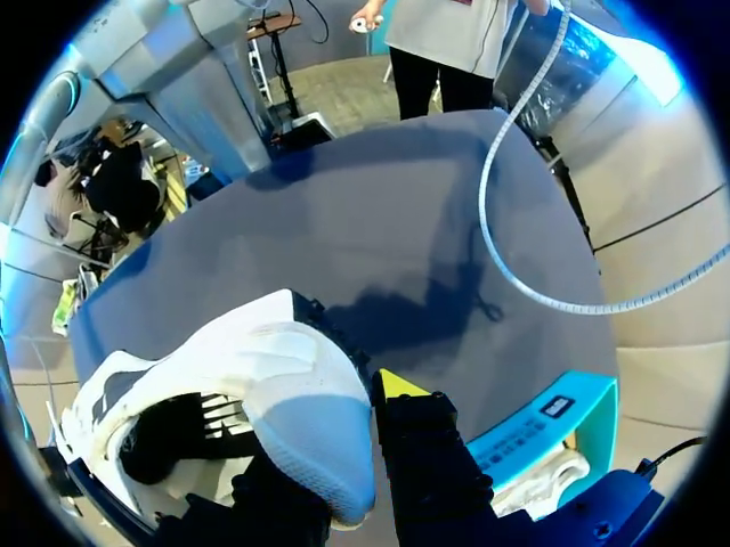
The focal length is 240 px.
> What is the Euclidean distance between pixel (x=170, y=263) and the box @ (x=541, y=427)? (Unit: centimetres)
75.6 centimeters
> So is the box @ (x=541, y=427) further from the camera than 16 centimeters, would you say?
yes
> Tell me which of pixel (x=217, y=161) and pixel (x=363, y=173) sits nearer to the lens.
pixel (x=363, y=173)
> what is distance of pixel (x=170, y=263) to the camera
(Unit: centimetres)
39.0 centimeters
> Which is the closer of the two, pixel (x=280, y=217) or pixel (x=378, y=91)?
pixel (x=280, y=217)
> How distant is pixel (x=363, y=173) from pixel (x=448, y=131)? (Unit: centimetres)
23.6 centimeters
> Range to pixel (x=448, y=131)? (Unit: centimetres)
44.5 centimeters
